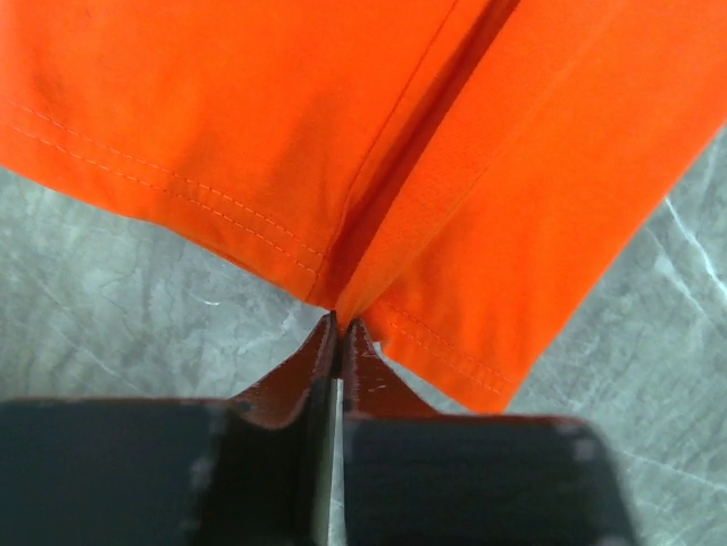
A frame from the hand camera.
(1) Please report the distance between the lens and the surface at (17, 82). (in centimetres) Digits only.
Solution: 13.1
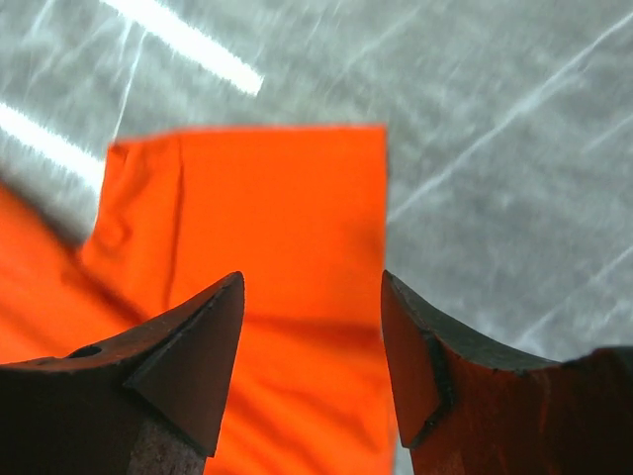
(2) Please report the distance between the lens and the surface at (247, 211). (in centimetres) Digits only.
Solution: 21.7
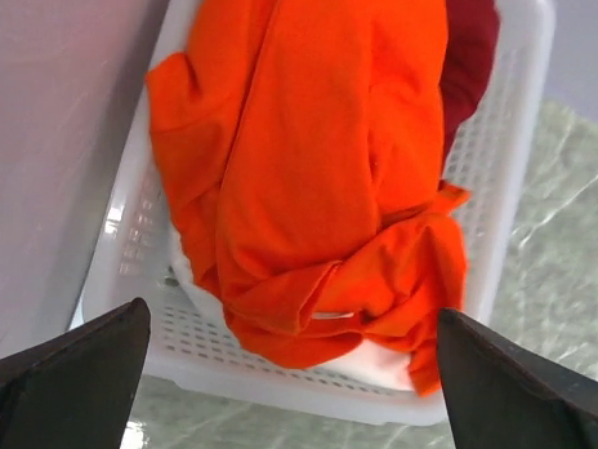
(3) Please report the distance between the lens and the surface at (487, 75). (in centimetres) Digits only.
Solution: 34.6
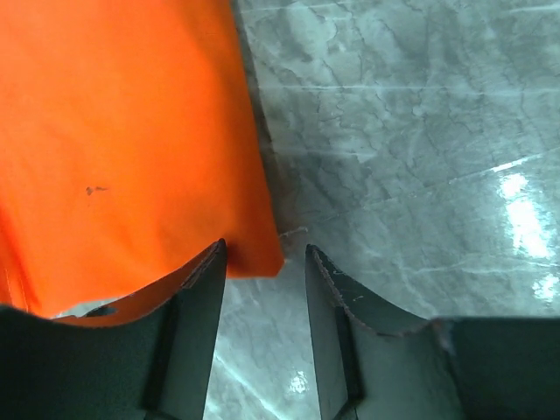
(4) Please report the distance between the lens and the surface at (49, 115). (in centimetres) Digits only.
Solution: 18.6
